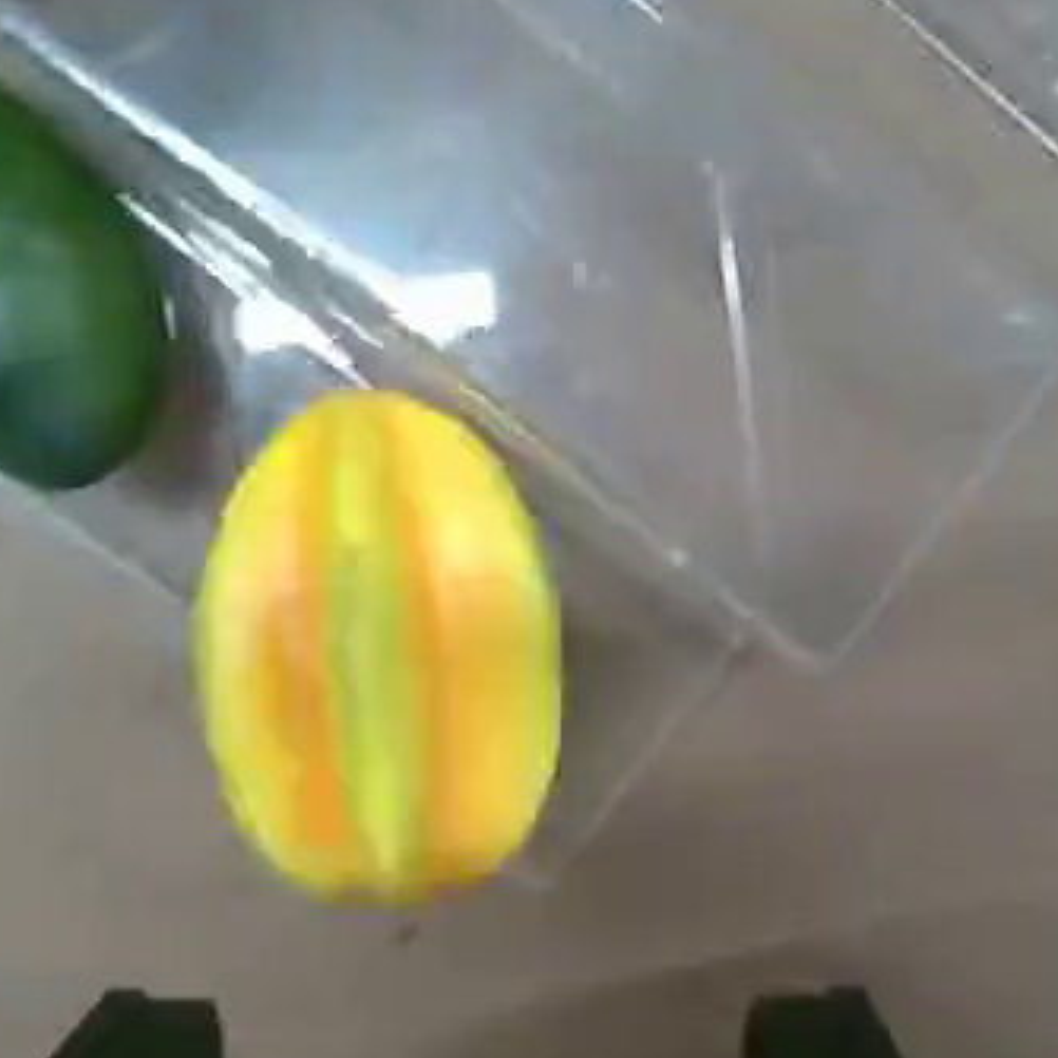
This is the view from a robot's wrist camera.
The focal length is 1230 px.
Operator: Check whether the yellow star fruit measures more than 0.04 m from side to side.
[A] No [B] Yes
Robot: B
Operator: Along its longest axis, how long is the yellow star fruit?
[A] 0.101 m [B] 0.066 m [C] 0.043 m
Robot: A
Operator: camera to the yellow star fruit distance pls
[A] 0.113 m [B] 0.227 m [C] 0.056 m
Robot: B
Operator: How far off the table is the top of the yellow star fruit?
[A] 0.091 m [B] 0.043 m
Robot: A
